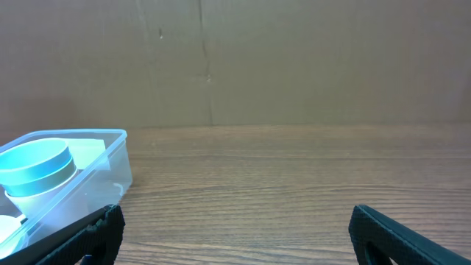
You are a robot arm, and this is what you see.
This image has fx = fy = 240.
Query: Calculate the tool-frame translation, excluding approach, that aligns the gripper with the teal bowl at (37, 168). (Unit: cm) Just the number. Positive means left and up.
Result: +22.9, -8.2
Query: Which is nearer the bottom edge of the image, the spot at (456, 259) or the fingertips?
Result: The spot at (456, 259).
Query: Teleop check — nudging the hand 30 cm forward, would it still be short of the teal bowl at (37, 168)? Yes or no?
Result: No.
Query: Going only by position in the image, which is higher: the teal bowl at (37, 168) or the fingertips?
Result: The teal bowl at (37, 168).
